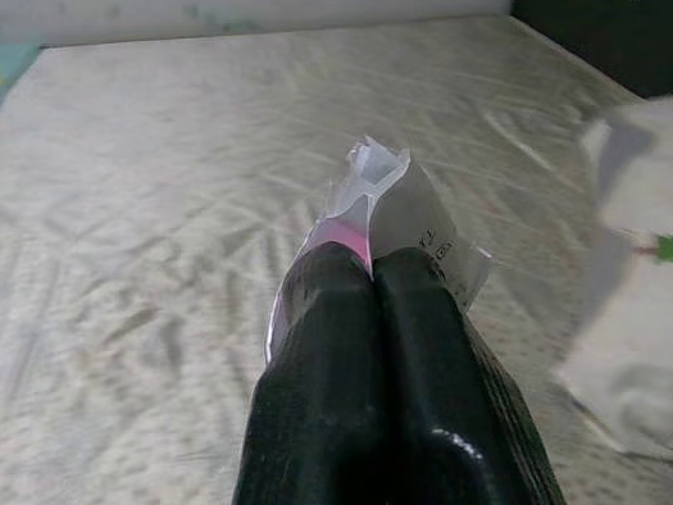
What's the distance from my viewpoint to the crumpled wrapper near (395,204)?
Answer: 10.7 cm.
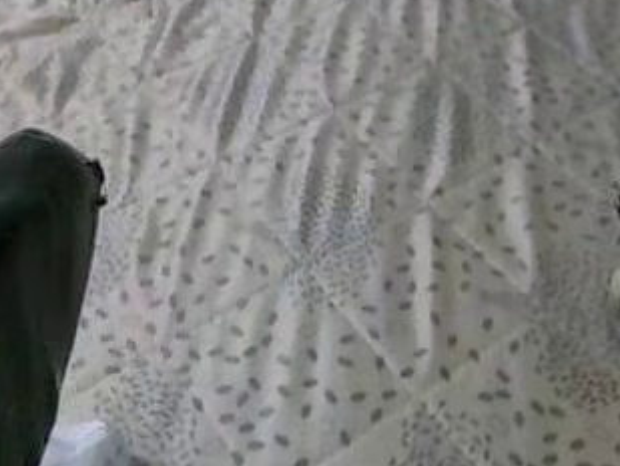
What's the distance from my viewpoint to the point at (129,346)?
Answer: 45.3 cm.
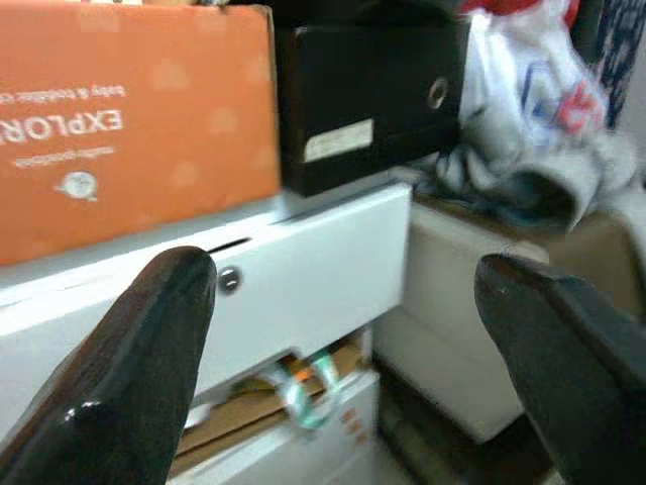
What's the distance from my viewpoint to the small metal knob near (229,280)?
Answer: 32.2 cm.
